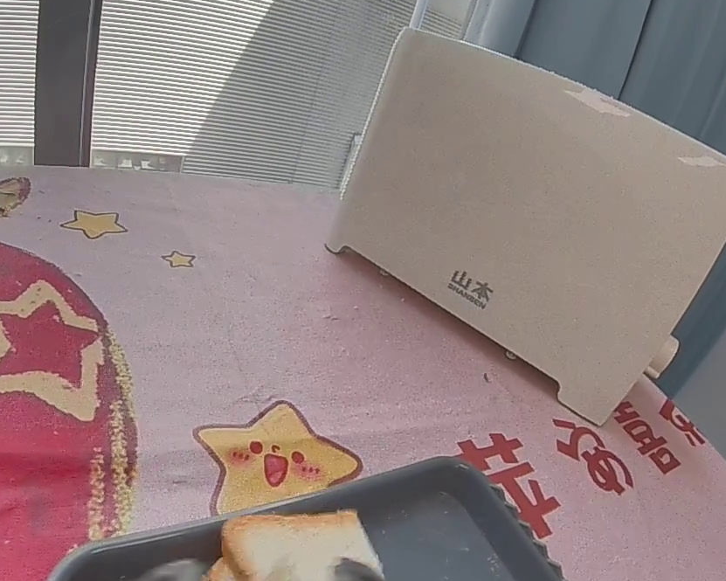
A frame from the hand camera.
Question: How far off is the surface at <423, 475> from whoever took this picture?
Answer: 16.7 cm.

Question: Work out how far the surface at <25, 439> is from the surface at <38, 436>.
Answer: 0.5 cm.

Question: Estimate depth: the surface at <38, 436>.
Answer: 12.8 cm.

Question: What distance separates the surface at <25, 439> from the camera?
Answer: 12.5 cm.

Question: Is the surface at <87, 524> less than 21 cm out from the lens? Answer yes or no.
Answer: Yes.

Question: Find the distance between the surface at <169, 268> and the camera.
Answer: 25.0 cm.

